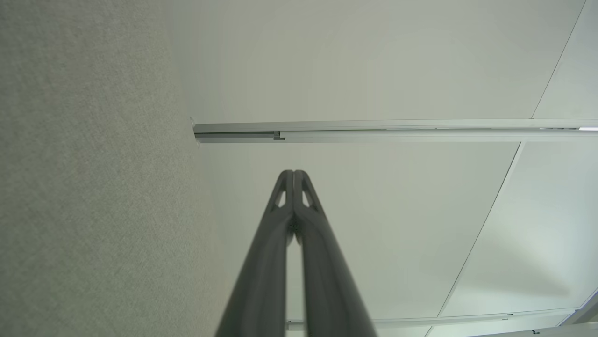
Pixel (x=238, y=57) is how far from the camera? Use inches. 23.1 in.
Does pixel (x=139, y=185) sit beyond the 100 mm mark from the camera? Yes.
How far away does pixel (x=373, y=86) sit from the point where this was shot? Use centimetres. 63.0 cm.
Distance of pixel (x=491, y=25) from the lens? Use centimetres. 55.3 cm.
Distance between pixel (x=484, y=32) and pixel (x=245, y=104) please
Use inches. 25.6 in.
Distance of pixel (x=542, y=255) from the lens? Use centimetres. 95.8 cm.
